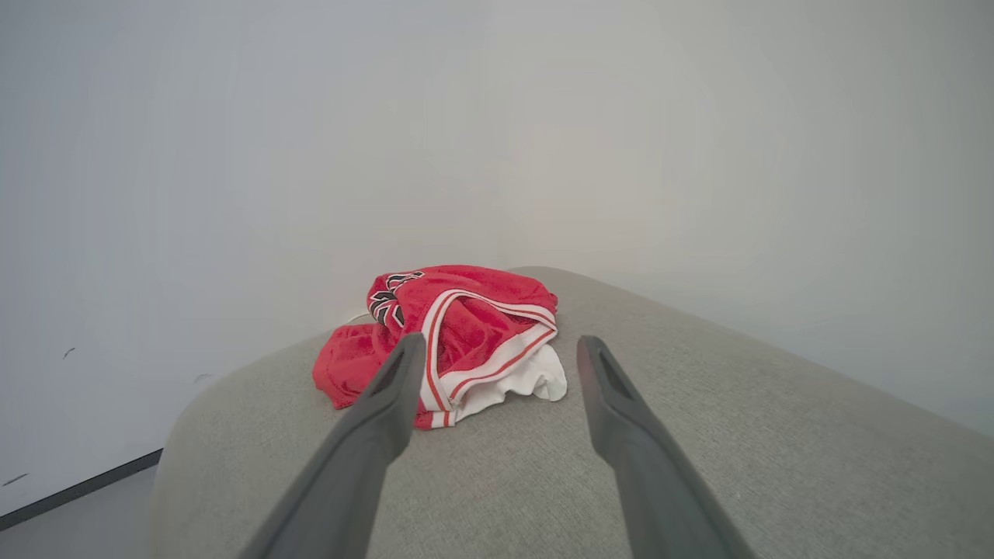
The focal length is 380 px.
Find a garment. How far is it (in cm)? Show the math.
Position in the image: (481, 309)
Opposite edges: (317, 360), (555, 333)
Apparent size = √((555 - 317)² + (360 - 333)²) = 240 px
Actual size ≈ 22.2 cm
Depth = focal length · actual size / apparent size = 380 · 22.2 / 240 = 35.1 cm
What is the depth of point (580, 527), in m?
0.212
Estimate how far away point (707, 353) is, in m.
0.336
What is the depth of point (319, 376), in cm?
34.0
